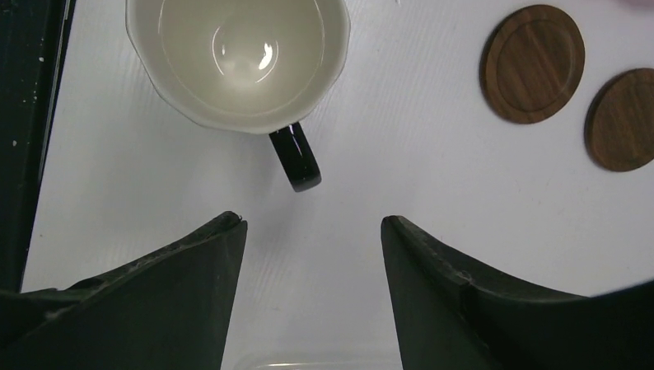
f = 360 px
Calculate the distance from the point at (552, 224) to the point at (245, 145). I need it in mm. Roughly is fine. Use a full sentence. A straight line from the point at (552, 224) to the point at (245, 145) would be 283 mm long.
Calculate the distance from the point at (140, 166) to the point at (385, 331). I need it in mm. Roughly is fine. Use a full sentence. A straight line from the point at (140, 166) to the point at (385, 331) would be 246 mm long.
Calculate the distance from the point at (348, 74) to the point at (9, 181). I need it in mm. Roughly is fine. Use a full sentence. A straight line from the point at (348, 74) to the point at (9, 181) would be 240 mm long.
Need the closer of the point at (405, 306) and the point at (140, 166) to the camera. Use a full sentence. Measured from the camera, the closer of the point at (405, 306) and the point at (140, 166) is the point at (405, 306).
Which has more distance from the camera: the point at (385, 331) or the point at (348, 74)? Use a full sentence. Of the point at (348, 74) and the point at (385, 331), the more remote from the camera is the point at (385, 331).
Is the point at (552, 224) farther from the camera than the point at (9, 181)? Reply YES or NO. YES
